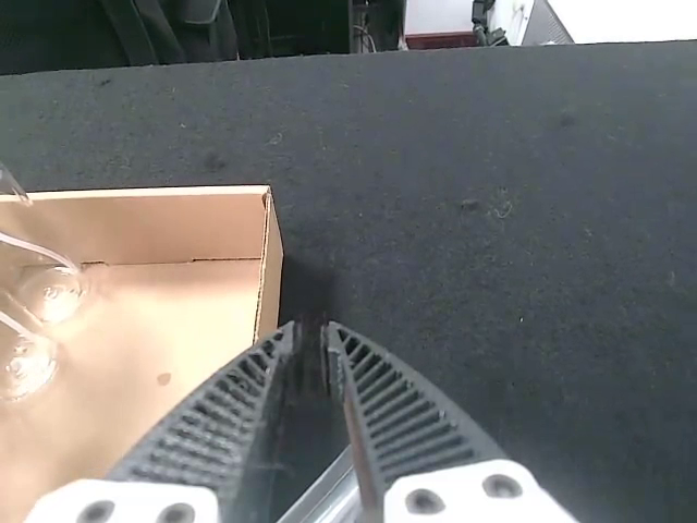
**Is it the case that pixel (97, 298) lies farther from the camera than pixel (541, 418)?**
Yes

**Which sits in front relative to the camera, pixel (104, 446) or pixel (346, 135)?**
Pretty sure it's pixel (104, 446).

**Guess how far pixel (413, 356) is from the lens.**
Around 228mm.

